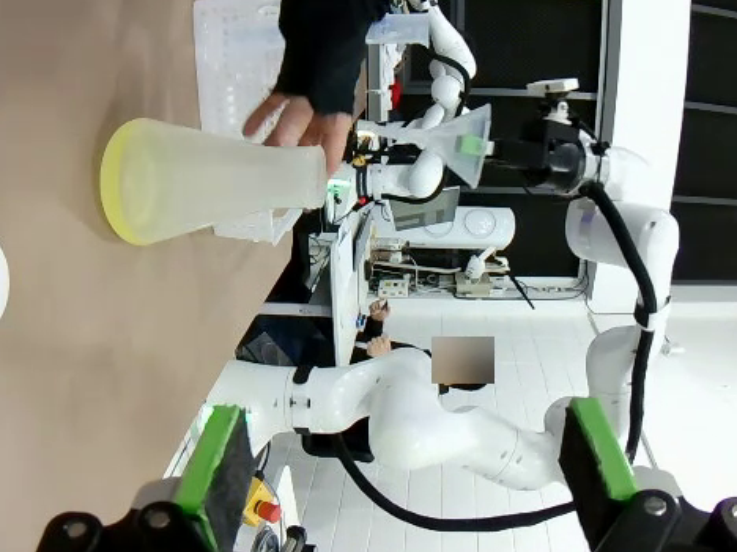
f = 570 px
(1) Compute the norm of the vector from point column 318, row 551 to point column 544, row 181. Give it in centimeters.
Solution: Point column 544, row 181 lies at a distance from point column 318, row 551 of about 274.1cm.
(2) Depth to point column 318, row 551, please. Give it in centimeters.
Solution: Point column 318, row 551 is at a depth of 285.6cm.
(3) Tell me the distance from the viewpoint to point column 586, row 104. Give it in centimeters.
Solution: The range from the camera to point column 586, row 104 is 438.9cm.
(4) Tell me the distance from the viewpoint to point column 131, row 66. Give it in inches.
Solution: Point column 131, row 66 has a depth from the camera of 16.9in.
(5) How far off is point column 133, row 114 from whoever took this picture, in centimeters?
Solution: The camera is separated from point column 133, row 114 by 44.1cm.
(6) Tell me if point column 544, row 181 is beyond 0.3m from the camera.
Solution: Yes.
